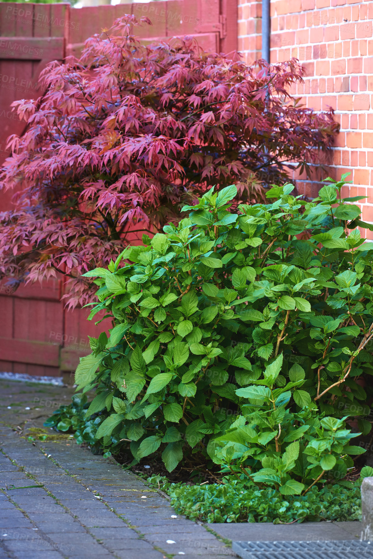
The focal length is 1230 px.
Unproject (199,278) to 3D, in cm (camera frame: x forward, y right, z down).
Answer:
(753, 8, -1)

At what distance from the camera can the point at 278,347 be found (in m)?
6.84

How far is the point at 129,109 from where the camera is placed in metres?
7.48

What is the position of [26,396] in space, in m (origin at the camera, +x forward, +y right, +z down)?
(11.07, -1.44, 1.05)

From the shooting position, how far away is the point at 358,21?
8414mm

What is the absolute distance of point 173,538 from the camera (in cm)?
519

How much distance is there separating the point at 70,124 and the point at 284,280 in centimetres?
230

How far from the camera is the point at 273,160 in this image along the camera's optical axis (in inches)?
341

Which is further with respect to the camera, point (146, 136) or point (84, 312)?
point (84, 312)

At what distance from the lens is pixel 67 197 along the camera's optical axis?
8297mm

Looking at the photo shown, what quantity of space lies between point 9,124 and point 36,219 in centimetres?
400

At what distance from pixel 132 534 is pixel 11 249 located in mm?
3312

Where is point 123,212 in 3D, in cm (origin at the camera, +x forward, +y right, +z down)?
(780, -40, -42)

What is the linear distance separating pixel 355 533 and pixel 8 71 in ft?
24.9

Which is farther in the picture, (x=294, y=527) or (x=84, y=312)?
(x=84, y=312)

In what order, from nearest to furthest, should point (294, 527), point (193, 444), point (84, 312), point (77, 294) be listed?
point (294, 527) < point (193, 444) < point (77, 294) < point (84, 312)

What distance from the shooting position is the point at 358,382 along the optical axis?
8125 mm

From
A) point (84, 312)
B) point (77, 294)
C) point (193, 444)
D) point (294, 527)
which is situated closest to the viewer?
point (294, 527)

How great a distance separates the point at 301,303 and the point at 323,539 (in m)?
1.40

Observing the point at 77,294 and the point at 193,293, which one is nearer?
the point at 193,293

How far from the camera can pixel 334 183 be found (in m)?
7.77

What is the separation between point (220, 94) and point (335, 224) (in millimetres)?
1056

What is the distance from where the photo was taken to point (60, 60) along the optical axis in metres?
11.5
